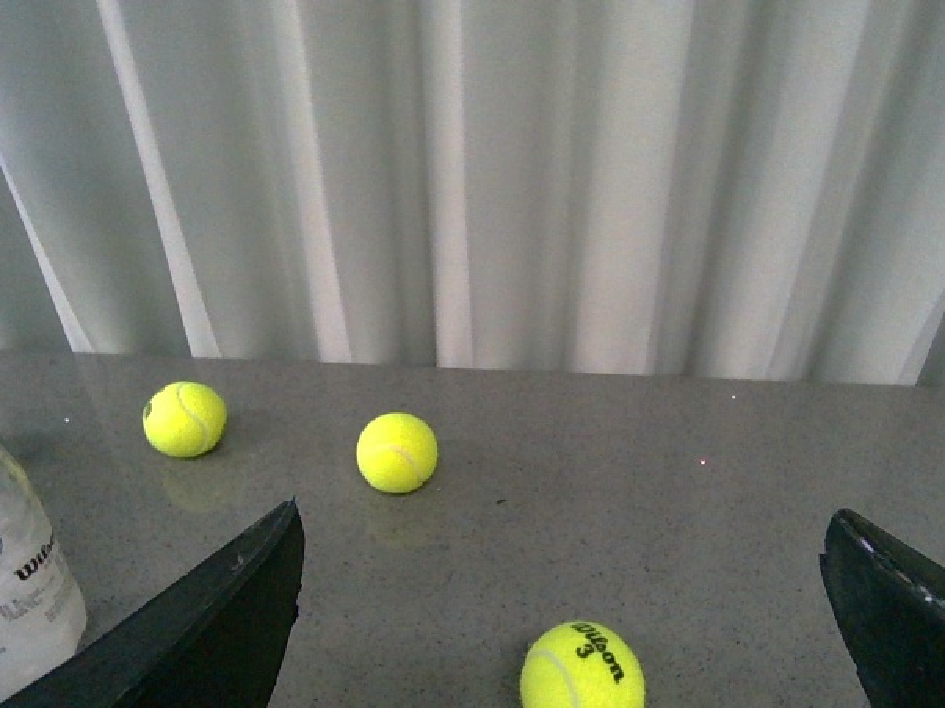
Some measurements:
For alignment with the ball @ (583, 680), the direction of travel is right.
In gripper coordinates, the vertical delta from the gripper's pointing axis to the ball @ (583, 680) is 220 millimetres down.
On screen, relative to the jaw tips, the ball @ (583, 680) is lower.
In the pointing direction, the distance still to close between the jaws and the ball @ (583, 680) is 123 millimetres.
